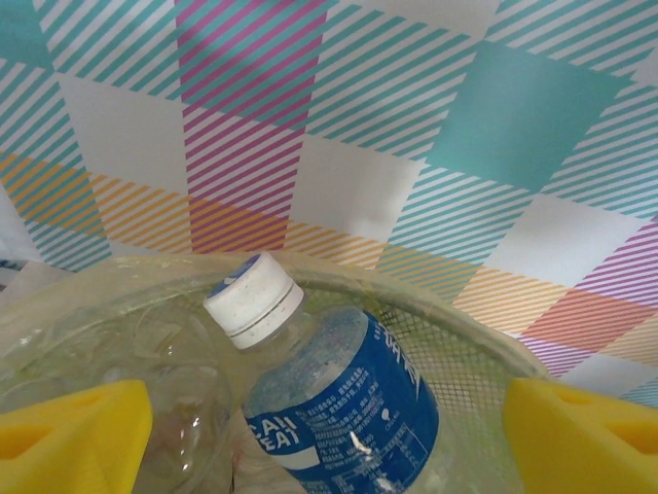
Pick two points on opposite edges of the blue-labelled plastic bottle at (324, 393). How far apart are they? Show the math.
True span: about 6.2 cm
Opposite edges: (258, 440), (397, 343)
Span in pixels = sqrt((397 - 258)^2 + (440 - 343)^2) = 169 px
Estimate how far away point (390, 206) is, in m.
0.322
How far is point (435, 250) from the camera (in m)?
0.351
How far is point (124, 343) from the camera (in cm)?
14.2
